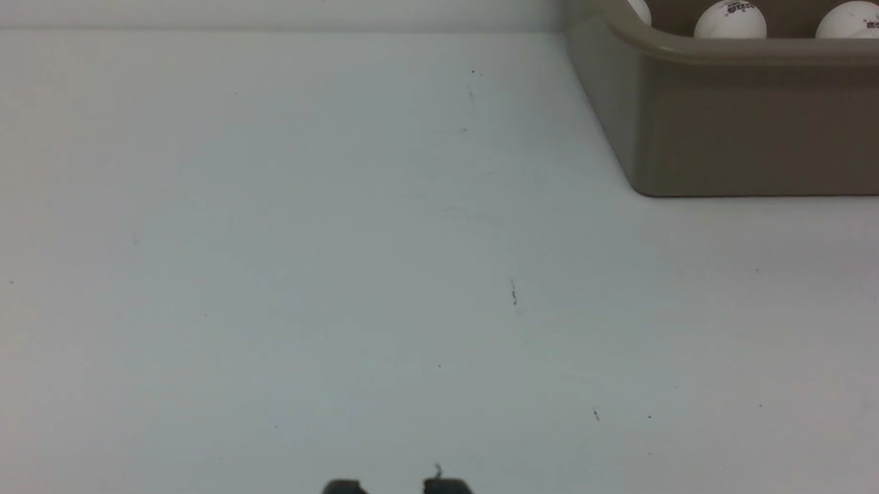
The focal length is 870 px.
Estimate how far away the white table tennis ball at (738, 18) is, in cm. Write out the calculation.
True size ≈ 3.5 cm
Edges: (699, 18), (764, 18)
Size in the image = 764 - 699 = 65 px
Depth = focal length · true size / size in the image = 870 · 3.5 / 65 = 46.8 cm
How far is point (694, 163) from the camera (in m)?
0.40
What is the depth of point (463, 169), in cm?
43.8
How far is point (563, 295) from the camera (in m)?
0.37
